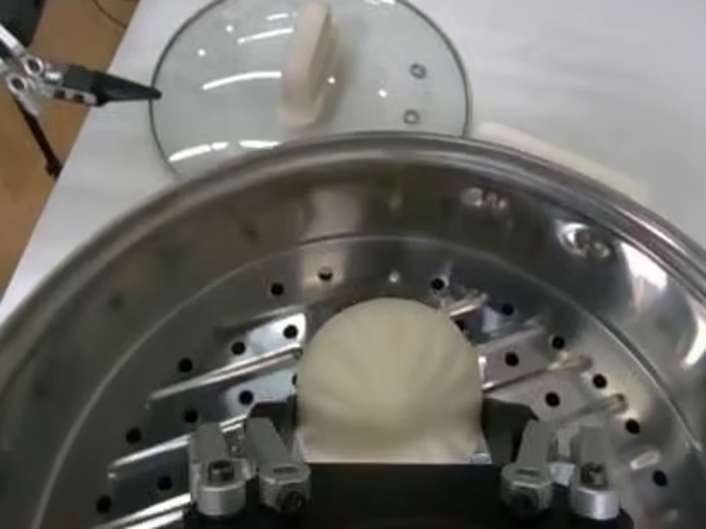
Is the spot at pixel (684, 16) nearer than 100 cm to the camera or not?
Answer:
yes
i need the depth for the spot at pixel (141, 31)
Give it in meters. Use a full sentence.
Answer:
The z-distance from the camera to the spot at pixel (141, 31) is 0.539 m.
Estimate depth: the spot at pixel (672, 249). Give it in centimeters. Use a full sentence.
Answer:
The camera sees the spot at pixel (672, 249) at a depth of 20.3 cm.
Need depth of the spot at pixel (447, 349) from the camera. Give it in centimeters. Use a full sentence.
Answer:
The depth of the spot at pixel (447, 349) is 23.4 cm.
